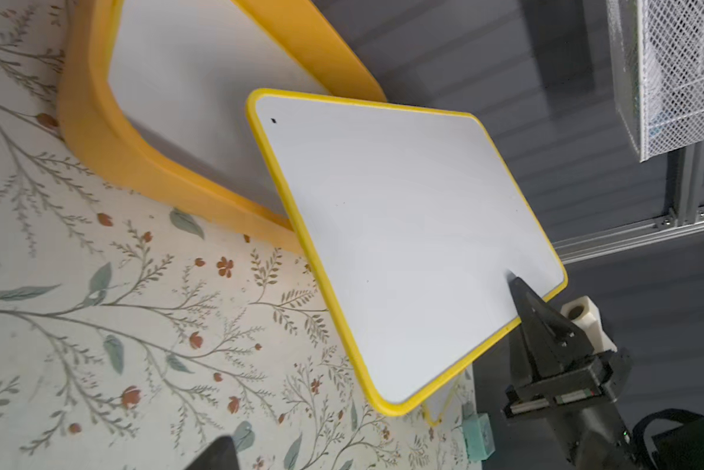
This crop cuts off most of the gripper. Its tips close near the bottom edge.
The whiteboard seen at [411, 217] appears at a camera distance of thirty centimetres.
